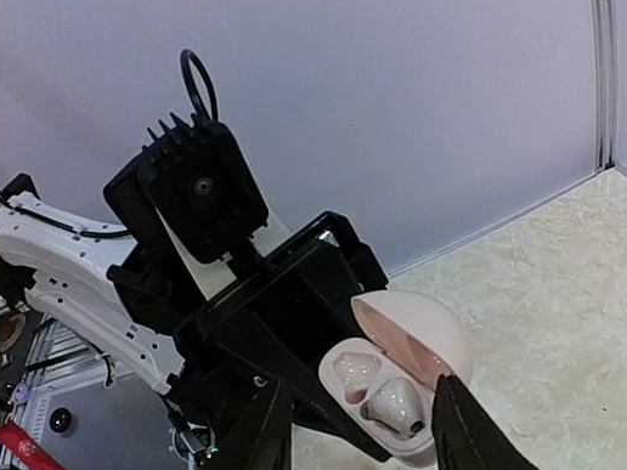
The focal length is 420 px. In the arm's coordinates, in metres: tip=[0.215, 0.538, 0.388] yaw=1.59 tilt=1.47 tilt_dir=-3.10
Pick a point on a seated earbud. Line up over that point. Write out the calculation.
Seated earbud: pixel (393, 407)
Going straight down, the gripper lands at: (375, 417)
Gap right in the image ≈ 0.006 m
Gap up in the image ≈ 0.001 m
Image right, in the arm's axes = (cos(yaw), sin(yaw)) = (cos(1.59), sin(1.59)) = (-0.019, 1.000)
Image up, in the arm's axes = (-sin(yaw), cos(yaw)) = (-1.000, -0.019)
Move = gap right × image right + gap up × image up = 0.006 × (-0.019, 1.000) + 0.001 × (-1.000, -0.019) = (-0.001, 0.006) m
New position = tip + move = (0.215, 0.538) + (-0.001, 0.006) = (0.214, 0.544) m
Distance to move = √((-0.001)² + 0.006²) = 0.006 m
Already lined up (within 0.02 m)? 0.006 < 0.02, so yes
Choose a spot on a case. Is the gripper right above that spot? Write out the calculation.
Case: pixel (387, 379)
Going straight down, the gripper lands at: (375, 417)
Gap right in the image ≈ 0.004 m
Gap up in the image ≈ 0.012 m
Image right, in the arm's axes = (cos(yaw), sin(yaw)) = (cos(1.59), sin(1.59)) = (-0.019, 1.000)
Image up, in the arm's axes = (-sin(yaw), cos(yaw)) = (-1.000, -0.019)
Move = gap right × image right + gap up × image up = 0.004 × (-0.019, 1.000) + 0.012 × (-1.000, -0.019) = (-0.012, 0.004) m
New position = tip + move = (0.215, 0.538) + (-0.012, 0.004) = (0.203, 0.542) m
Distance to move = √((-0.012)² + 0.004²) = 0.013 m
Lined up (within 0.02 m)? 0.013 < 0.02, so yes
